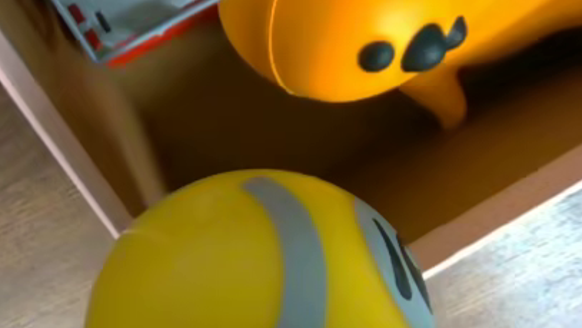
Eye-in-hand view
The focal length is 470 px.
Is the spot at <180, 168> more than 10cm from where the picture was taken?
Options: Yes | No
Yes

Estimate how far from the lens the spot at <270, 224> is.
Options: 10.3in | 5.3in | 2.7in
2.7in

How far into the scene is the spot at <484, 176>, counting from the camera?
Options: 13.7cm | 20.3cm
13.7cm

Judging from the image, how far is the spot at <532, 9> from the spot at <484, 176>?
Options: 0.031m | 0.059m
0.059m

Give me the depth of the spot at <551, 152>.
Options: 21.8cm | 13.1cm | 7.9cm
13.1cm

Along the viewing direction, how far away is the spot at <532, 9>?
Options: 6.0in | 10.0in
6.0in

